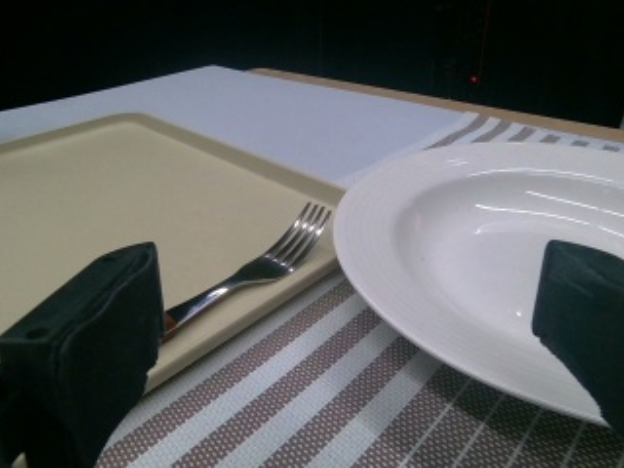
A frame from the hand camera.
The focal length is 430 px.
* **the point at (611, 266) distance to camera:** 78 mm
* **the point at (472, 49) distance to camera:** 1819 mm
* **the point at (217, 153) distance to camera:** 373 mm
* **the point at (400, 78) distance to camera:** 1678 mm
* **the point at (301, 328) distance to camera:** 200 mm
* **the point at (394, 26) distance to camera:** 1559 mm
